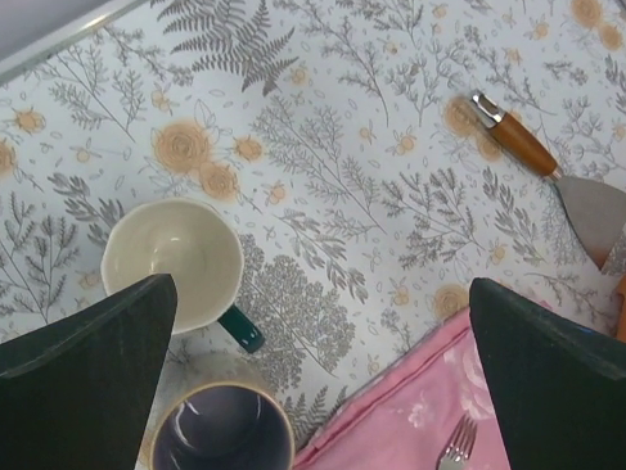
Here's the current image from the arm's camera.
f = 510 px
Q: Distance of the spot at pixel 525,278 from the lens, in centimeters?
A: 48.6 centimeters.
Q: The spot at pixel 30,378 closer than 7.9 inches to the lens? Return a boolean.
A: True
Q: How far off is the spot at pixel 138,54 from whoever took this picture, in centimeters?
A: 42.1 centimeters.
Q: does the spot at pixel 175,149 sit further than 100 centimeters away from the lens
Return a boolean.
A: False
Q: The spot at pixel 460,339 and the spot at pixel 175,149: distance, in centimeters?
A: 30.0 centimeters.
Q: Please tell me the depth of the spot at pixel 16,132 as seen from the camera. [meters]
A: 0.396 meters.
